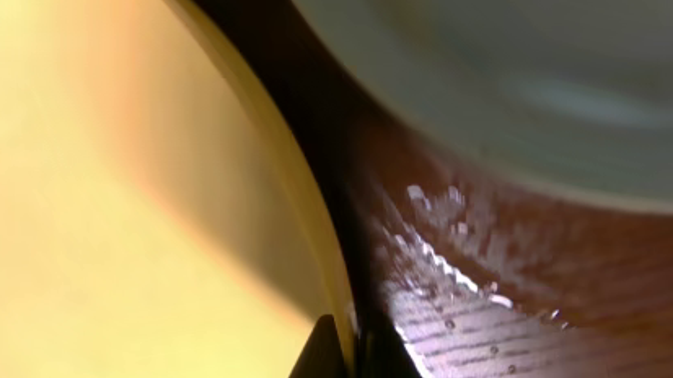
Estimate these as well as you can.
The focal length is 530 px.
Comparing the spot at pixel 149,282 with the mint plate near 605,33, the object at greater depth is the spot at pixel 149,282.
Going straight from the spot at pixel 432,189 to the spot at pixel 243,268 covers 55 mm.
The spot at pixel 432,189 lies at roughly 139 mm from the camera.
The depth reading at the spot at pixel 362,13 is 121 mm.
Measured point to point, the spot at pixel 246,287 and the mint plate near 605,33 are 109 mm apart.
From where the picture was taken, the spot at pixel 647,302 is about 137 mm away.
